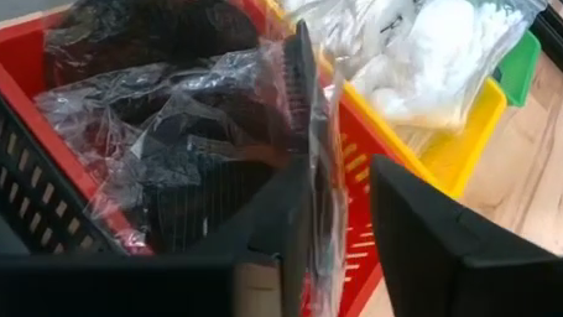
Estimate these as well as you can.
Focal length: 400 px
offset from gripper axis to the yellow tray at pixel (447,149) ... right 0.07m, down 0.05m
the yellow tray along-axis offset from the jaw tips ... 0.12m
